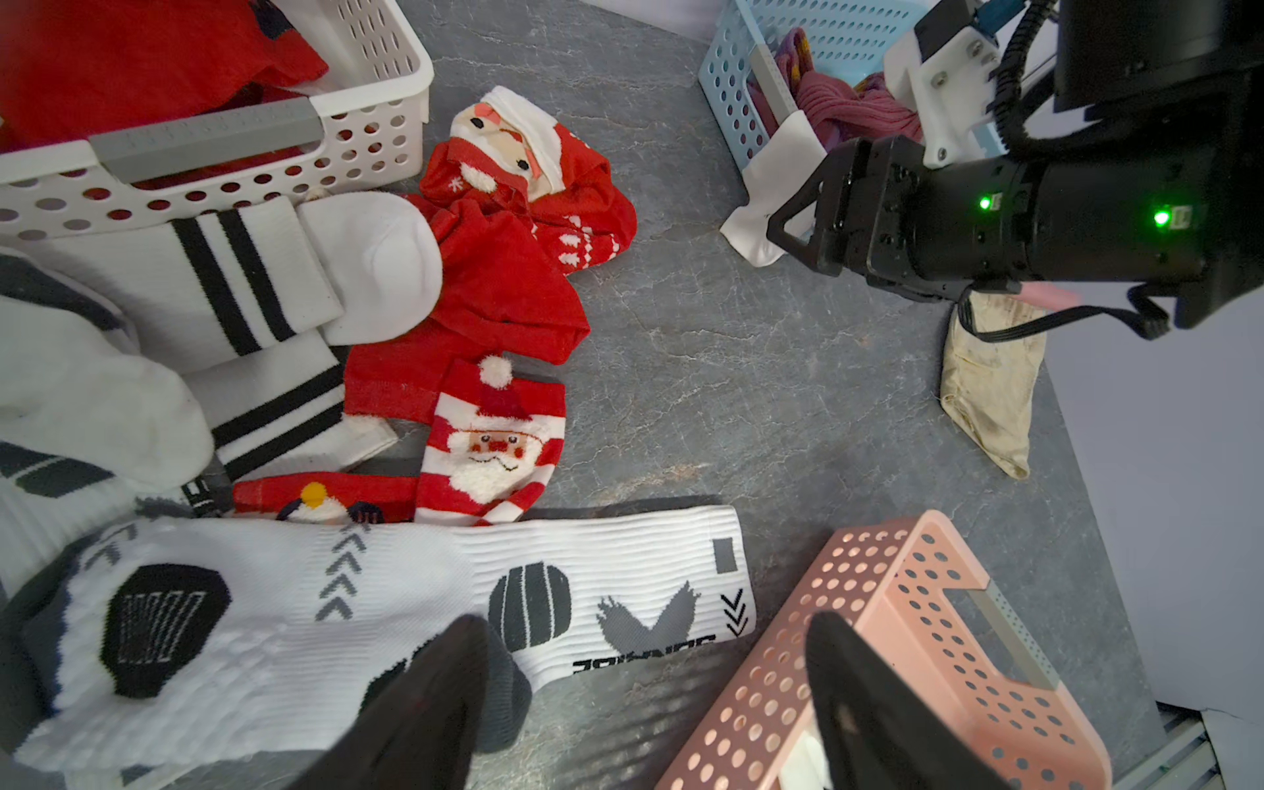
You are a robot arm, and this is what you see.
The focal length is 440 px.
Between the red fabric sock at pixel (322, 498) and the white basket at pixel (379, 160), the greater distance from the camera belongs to the white basket.
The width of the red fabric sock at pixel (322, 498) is 0.9 in.
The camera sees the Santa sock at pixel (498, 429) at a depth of 10.7 in.
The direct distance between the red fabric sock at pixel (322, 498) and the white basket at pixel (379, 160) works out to 7.4 in.
